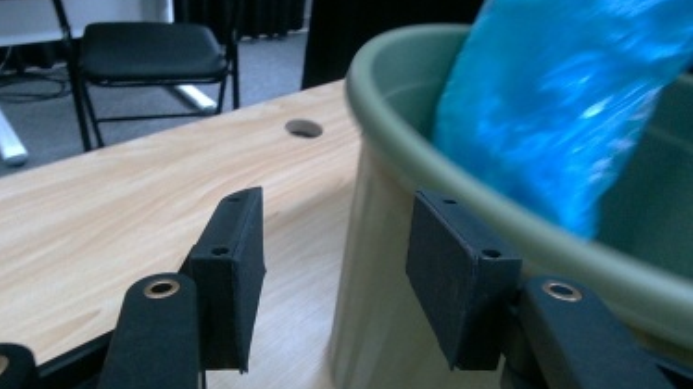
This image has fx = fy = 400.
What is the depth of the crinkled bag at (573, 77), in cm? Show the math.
True span ~ 8.7 cm
Edges: (477, 23), (648, 119)
Span in the image = sqrt((648 - 477)**2 + (119 - 23)**2) = 196 px
Depth = focal length * true span / span in the image = 400 * 8.7 / 196 = 17.8 cm
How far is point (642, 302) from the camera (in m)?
0.093
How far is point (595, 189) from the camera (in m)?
0.174
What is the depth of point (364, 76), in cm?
15.7
